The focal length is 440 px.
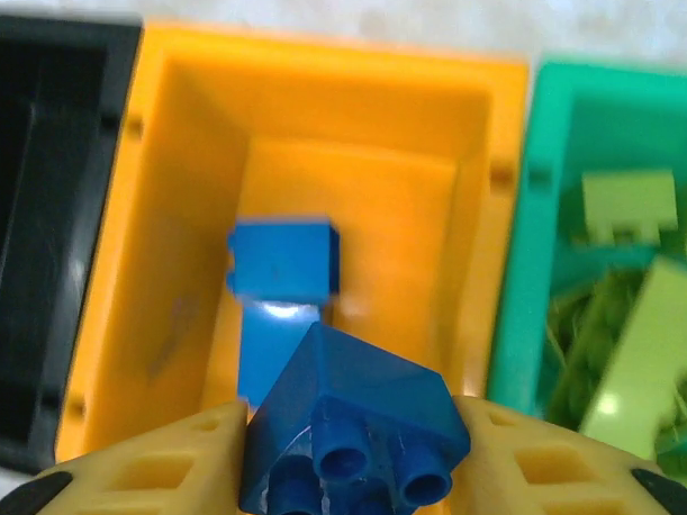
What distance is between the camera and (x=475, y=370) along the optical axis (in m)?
0.120

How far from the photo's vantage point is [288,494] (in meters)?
0.072

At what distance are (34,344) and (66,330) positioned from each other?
0.370ft

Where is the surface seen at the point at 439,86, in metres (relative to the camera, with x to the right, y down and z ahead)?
(0.028, -0.050, 0.128)

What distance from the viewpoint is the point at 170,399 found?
178 millimetres

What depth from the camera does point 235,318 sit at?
0.676ft

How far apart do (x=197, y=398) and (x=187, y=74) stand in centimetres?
13.8

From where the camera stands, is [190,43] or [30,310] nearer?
[190,43]

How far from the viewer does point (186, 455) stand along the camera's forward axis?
69 mm

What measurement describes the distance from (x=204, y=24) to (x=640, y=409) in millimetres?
247

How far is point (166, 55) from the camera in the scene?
137 mm

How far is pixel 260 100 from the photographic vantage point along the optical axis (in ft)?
0.524

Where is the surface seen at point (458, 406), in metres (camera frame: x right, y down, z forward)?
(0.023, 0.029, 0.087)

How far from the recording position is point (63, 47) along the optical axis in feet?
0.474

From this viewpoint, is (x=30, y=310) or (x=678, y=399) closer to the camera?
(x=678, y=399)

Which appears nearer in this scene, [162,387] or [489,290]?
[489,290]

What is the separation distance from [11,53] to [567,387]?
23.0cm

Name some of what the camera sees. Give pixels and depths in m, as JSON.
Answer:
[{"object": "blue brick", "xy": [350, 432], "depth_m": 0.069}, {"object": "green bin", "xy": [518, 263], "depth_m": 0.119}]
